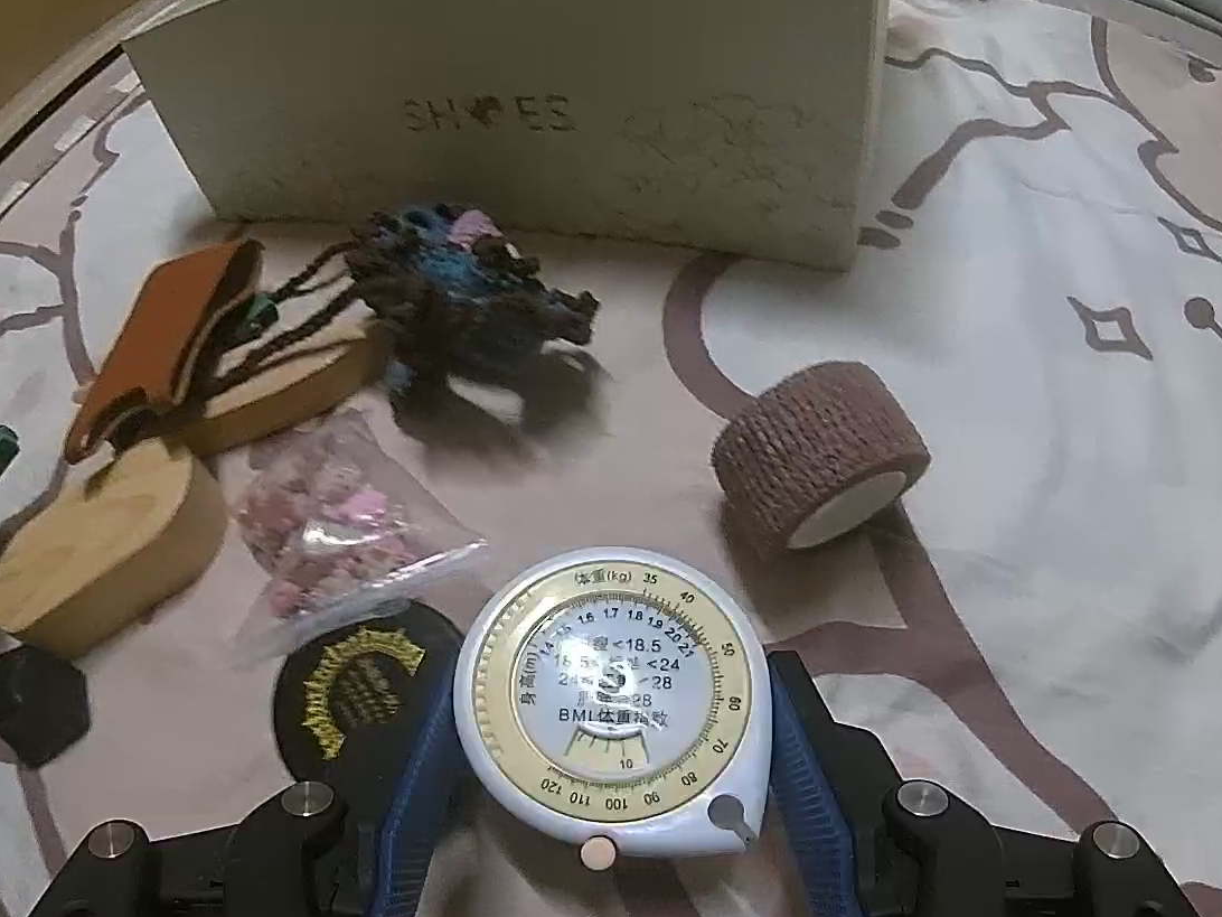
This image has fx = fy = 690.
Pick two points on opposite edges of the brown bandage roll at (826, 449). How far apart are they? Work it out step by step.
True span ≈ 4.2 cm
Endpoints: (728, 508), (901, 406)
Span in the image = sqrt((901 - 728)^2 + (508 - 406)^2) = 201 px
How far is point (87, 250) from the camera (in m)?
0.30
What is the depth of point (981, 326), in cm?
18.8
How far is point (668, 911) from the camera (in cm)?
11.5
